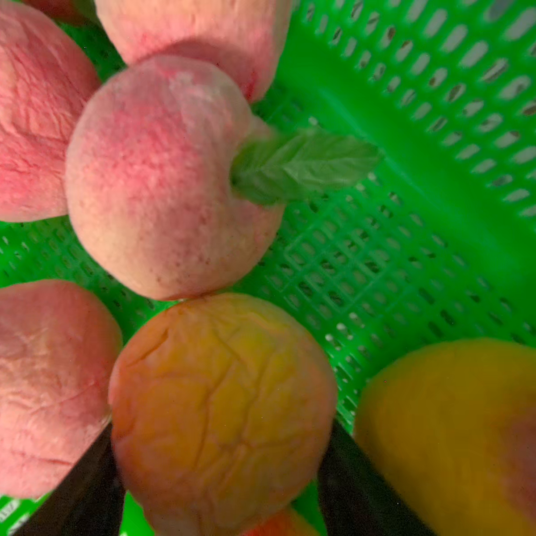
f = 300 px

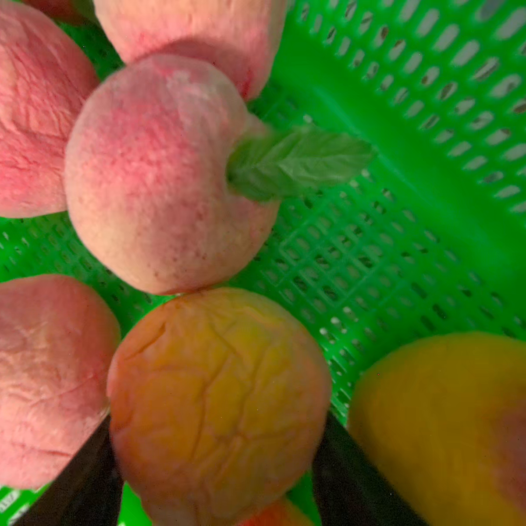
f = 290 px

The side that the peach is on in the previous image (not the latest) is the left.
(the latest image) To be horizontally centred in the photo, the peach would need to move right.
